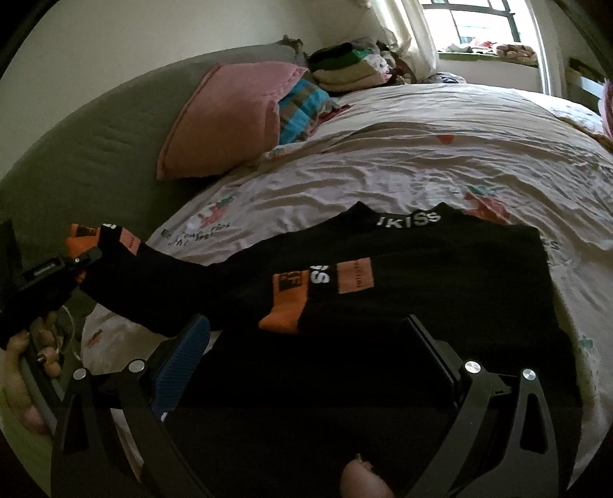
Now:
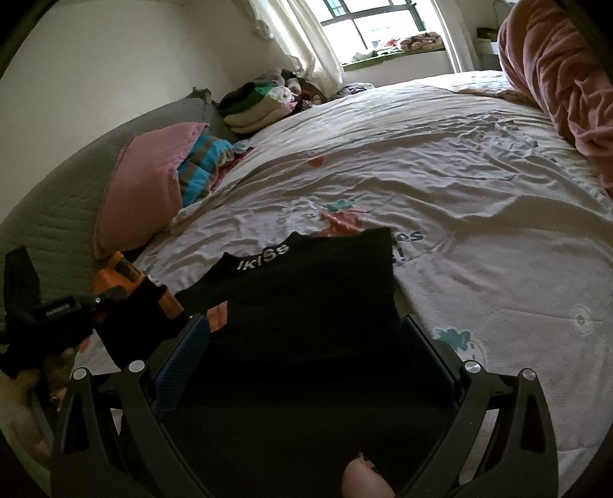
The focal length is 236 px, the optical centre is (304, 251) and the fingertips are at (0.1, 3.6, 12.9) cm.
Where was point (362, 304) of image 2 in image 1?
[530, 296]
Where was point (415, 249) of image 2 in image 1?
[555, 256]
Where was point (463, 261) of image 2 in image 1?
[586, 281]
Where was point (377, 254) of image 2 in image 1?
[536, 251]
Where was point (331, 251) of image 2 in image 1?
[492, 235]
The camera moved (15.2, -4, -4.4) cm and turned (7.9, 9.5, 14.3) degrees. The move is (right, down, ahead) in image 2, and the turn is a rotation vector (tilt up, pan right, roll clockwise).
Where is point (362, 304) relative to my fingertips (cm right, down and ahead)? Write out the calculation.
Match in image 1: (530, 296)
Lens distortion: too large to triangulate
Estimated depth ≈ 22.8 cm
Right of the camera ≈ 5.8 cm
Down from the camera ≈ 5.3 cm
From the fingertips = (right, down, depth) − fingertips = (5.8, 5.3, 22.8) − (0.1, 3.6, 12.9) = (5.7, 1.7, 9.9) cm
Between the fingers? no
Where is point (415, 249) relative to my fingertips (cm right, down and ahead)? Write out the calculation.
Match in image 1: (555, 256)
Lens distortion: too large to triangulate
Estimated depth ≈ 26.2 cm
Right of the camera ≈ 13.4 cm
Down from the camera ≈ -0.3 cm
From the fingertips = (right, down, depth) − fingertips = (13.4, -0.3, 26.2) − (0.1, 3.6, 12.9) = (13.3, -3.9, 13.3) cm
Between the fingers? no
